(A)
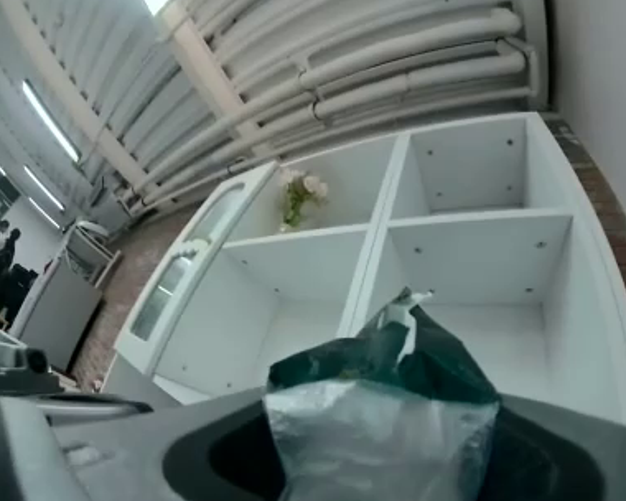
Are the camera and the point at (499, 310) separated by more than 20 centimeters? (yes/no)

Yes

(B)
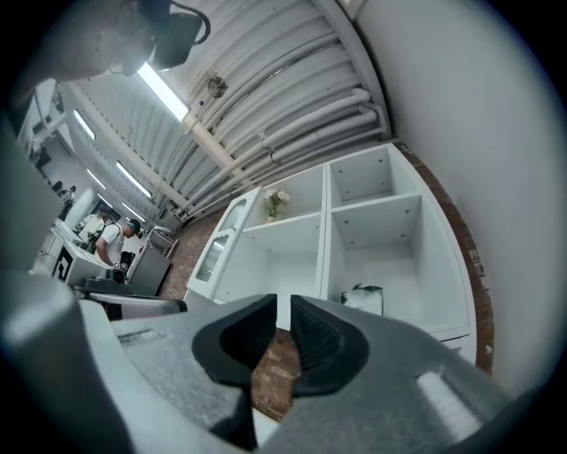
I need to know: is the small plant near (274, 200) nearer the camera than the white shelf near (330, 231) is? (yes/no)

No

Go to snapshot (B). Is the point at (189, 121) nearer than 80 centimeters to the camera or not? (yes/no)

No

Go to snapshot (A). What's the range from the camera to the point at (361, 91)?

112.9 centimeters

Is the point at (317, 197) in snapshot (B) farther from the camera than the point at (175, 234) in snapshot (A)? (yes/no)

No

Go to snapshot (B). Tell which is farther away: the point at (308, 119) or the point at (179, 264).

The point at (179, 264)

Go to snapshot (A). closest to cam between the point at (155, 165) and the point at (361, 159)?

The point at (361, 159)

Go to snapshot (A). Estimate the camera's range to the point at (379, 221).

38.2 centimeters

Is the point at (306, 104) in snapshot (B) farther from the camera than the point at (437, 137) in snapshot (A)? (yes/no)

Yes

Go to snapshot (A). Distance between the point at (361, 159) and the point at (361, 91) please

72.0 centimeters

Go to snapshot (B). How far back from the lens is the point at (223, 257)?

55.8 centimeters

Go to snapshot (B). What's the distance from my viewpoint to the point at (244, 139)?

166.2 centimeters

